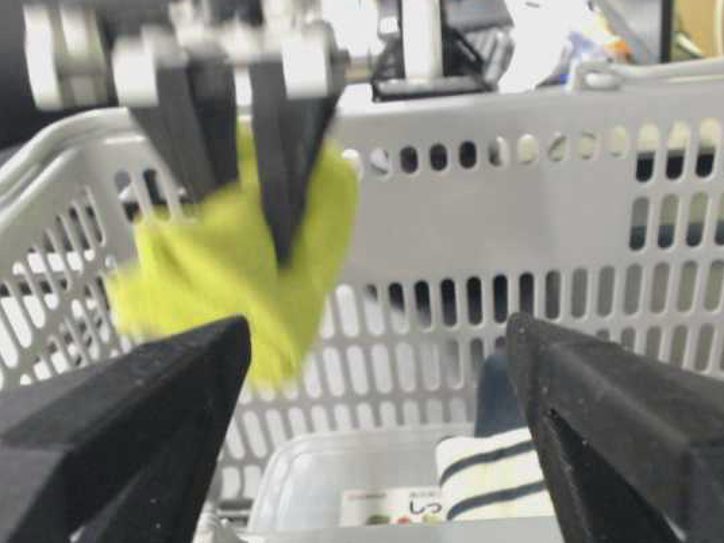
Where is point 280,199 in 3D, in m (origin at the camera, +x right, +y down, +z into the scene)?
(-0.023, -0.020, 0.249)

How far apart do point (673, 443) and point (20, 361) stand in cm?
29.2

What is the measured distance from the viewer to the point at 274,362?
24.9cm

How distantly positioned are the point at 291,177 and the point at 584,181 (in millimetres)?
185

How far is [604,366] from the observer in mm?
115

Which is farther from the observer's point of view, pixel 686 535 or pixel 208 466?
pixel 208 466

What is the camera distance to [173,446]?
0.13 meters

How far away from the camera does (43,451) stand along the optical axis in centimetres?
8.3

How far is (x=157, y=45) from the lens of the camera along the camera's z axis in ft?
0.82

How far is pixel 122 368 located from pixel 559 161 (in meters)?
0.30

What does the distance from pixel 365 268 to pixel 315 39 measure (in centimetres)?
18.4

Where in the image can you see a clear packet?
(381,500)

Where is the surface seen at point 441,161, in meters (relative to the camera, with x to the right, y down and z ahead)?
(0.035, -0.049, 0.394)

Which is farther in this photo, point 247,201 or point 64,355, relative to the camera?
point 64,355

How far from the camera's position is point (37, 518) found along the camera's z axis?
0.08m

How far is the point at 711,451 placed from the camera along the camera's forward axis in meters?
0.08

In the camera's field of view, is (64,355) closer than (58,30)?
No

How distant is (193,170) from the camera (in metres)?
0.26
